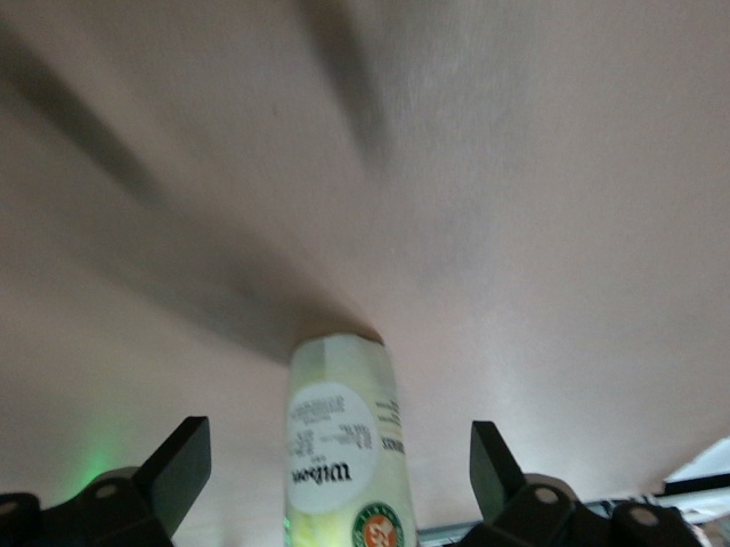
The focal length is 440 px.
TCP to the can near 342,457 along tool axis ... 7.7 cm
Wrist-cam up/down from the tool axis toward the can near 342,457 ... down
